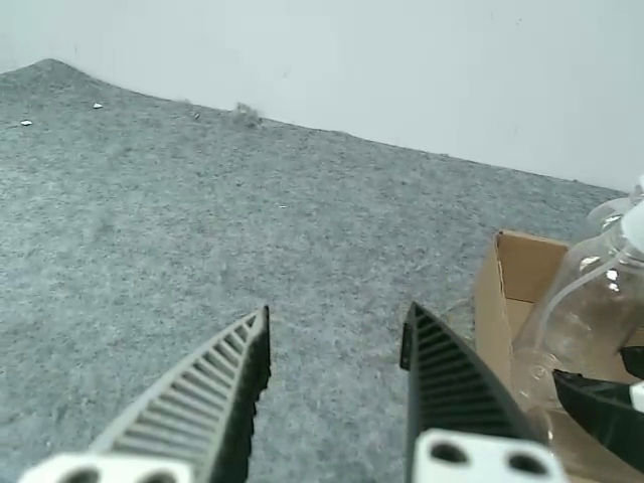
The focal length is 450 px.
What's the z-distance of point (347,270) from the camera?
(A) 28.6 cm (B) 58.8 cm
(A)

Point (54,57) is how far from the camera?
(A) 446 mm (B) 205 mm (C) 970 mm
(A)

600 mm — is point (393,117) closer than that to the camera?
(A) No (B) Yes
(B)

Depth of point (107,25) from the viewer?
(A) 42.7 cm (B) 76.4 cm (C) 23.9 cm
(A)

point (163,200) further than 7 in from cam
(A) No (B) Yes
(B)

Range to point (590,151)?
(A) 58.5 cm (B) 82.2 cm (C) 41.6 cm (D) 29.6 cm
(C)

